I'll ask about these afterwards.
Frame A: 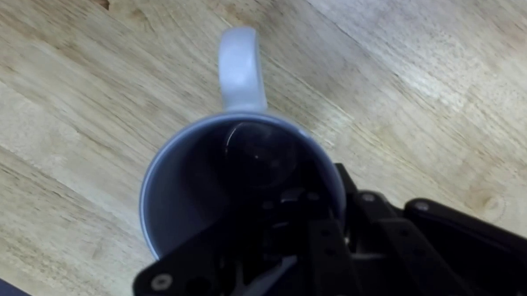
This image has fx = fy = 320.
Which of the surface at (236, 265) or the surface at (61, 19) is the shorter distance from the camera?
The surface at (236, 265)
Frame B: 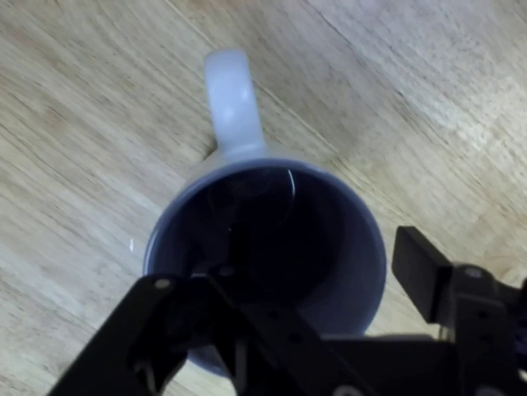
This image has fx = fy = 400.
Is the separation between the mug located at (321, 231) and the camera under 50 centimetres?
Yes
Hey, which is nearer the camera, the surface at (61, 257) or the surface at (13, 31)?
The surface at (13, 31)
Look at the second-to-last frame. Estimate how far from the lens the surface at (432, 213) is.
11.4 centimetres
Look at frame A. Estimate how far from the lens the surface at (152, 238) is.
12.8 centimetres
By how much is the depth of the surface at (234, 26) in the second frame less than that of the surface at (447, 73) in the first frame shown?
4.2 centimetres
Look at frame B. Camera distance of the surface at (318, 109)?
25.1 centimetres
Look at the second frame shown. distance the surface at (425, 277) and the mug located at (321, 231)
7.6 centimetres
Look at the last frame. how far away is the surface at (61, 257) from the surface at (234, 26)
18.7 centimetres
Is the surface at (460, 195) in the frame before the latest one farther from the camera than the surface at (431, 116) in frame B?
Yes
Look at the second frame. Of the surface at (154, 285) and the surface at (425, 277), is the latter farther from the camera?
Yes
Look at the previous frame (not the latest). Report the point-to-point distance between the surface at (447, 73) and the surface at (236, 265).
26.3 centimetres
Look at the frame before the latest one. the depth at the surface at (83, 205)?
30.3 centimetres
